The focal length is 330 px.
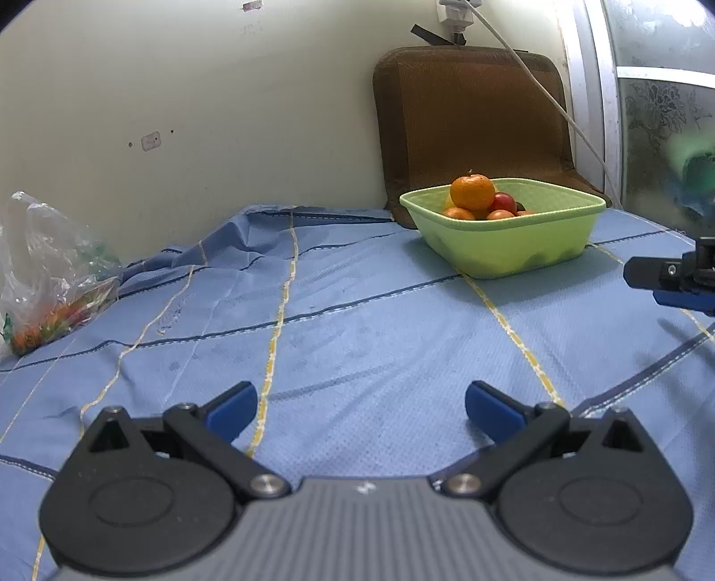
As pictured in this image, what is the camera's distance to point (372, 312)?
0.825 feet

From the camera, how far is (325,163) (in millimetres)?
476

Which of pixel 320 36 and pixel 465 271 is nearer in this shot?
pixel 465 271

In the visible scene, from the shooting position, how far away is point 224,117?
0.41 m

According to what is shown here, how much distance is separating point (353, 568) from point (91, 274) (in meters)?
0.55

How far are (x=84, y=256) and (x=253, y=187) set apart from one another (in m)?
0.30

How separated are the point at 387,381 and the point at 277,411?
0.210ft

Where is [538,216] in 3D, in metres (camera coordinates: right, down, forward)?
(0.132, -0.069, 0.224)

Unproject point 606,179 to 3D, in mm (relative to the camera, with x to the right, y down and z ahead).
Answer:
(489, -261, 511)

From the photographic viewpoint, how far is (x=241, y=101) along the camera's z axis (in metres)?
0.40

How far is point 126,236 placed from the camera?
450mm

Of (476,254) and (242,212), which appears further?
(242,212)

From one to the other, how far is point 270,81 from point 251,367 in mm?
423

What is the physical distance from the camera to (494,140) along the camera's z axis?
47.5 centimetres

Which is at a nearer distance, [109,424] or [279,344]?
[109,424]

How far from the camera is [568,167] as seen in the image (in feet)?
1.73

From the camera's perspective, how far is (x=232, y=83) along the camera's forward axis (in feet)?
1.26

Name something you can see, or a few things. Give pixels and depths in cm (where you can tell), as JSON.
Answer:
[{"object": "clear plastic bag", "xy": [54, 268]}, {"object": "blue striped bedsheet", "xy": [358, 313], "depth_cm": 25.3}]
